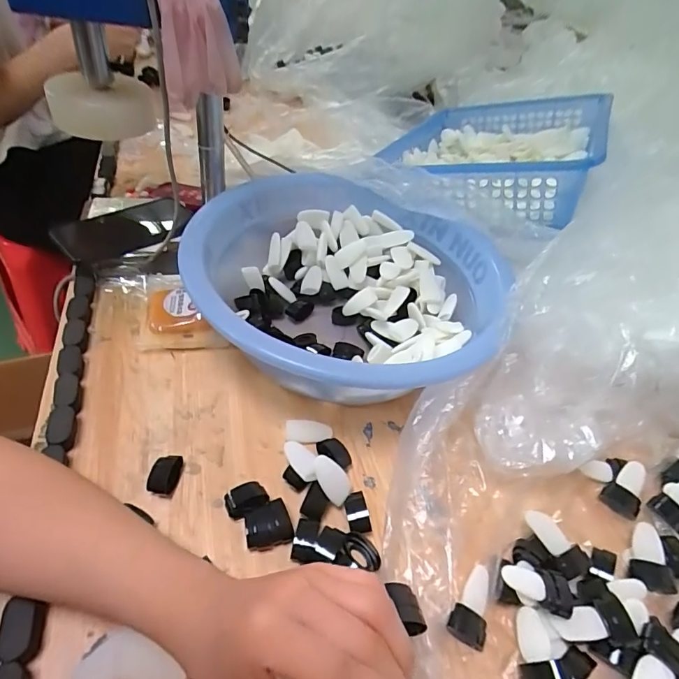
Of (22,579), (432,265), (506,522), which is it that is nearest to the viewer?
(22,579)

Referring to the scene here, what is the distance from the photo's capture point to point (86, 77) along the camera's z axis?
1.435ft

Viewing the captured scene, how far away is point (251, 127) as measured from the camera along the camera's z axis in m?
0.911

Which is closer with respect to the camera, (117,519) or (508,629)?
(117,519)

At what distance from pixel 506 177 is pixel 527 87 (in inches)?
22.33

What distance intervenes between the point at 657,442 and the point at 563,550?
0.191 m

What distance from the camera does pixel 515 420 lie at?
41.8 cm

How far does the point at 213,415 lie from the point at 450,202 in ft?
1.355

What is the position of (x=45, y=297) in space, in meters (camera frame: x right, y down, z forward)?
(-0.687, -0.097, 1.024)

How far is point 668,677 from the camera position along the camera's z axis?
297mm

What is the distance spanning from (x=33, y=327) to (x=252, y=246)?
780 millimetres

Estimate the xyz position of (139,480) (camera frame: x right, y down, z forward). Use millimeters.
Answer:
(-170, 120, 373)

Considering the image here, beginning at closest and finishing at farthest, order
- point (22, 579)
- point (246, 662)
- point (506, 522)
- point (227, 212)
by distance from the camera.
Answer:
1. point (246, 662)
2. point (22, 579)
3. point (506, 522)
4. point (227, 212)

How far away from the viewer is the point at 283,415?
44.0cm

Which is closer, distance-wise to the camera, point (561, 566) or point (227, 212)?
point (561, 566)

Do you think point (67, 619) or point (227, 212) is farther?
point (227, 212)

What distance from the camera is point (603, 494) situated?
422 millimetres

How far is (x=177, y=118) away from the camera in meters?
0.908

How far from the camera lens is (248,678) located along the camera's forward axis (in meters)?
0.197

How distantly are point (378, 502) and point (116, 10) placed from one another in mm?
475

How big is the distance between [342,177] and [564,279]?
0.290m

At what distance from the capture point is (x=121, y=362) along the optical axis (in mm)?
458

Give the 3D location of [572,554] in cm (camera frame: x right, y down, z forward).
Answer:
(18.6, 17.1, 35.0)
